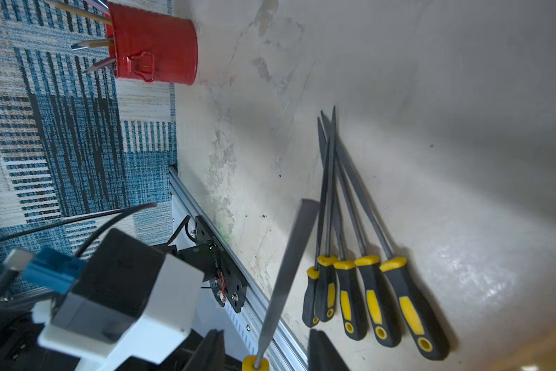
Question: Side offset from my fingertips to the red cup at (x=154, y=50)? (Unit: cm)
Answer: left by 16.8 centimetres

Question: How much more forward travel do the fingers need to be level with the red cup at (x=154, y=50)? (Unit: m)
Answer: 0.352 metres

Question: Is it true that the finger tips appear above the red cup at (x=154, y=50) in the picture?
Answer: no

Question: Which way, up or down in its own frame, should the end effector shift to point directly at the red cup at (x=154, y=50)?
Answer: up

